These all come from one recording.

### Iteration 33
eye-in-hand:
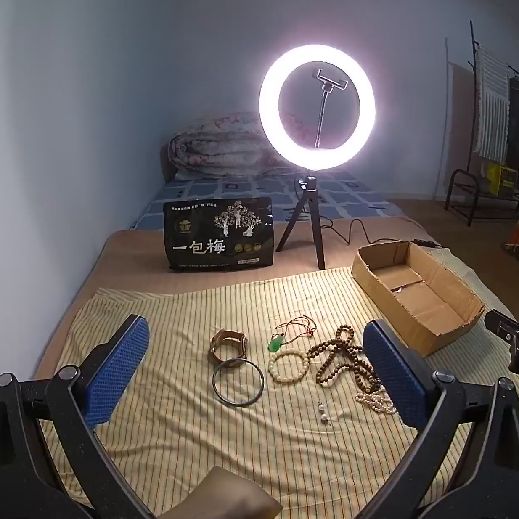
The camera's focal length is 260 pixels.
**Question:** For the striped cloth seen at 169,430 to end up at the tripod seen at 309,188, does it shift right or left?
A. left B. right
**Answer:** B

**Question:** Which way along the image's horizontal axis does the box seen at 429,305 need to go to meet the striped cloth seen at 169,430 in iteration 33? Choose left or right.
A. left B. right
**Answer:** A

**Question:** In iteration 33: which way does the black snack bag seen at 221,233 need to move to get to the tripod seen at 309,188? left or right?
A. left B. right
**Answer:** B


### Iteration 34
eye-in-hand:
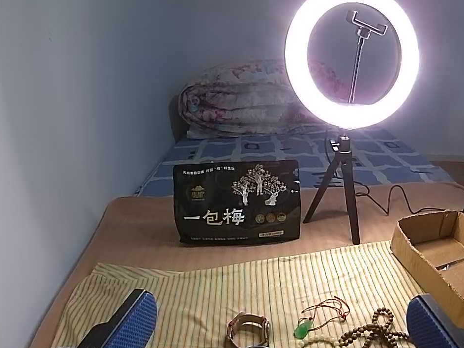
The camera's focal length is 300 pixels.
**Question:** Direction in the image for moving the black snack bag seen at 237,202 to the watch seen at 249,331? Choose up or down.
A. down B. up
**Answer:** A


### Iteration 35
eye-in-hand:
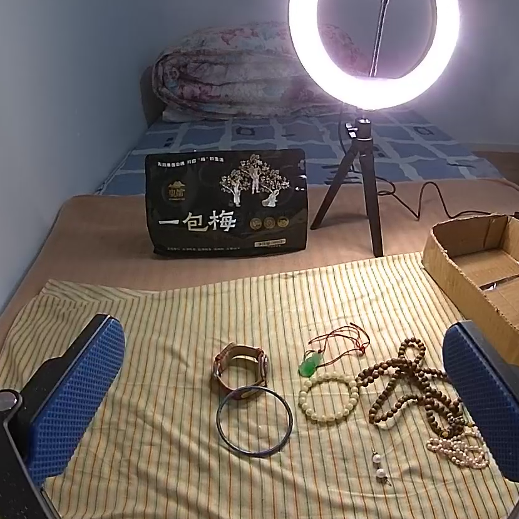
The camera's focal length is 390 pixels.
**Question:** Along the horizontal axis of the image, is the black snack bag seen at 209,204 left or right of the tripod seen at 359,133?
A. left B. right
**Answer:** A

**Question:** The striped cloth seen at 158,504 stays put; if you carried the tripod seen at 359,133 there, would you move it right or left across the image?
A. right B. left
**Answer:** B

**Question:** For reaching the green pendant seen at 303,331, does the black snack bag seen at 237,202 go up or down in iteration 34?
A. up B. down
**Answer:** B

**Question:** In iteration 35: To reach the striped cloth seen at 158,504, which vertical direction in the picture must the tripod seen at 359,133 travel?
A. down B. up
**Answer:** A

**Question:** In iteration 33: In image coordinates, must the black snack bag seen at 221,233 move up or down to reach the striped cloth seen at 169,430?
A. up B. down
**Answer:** B

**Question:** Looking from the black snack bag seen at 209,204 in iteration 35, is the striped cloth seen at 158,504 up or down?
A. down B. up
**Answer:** A

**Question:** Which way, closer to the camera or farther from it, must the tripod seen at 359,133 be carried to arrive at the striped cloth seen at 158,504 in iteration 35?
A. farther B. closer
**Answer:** B

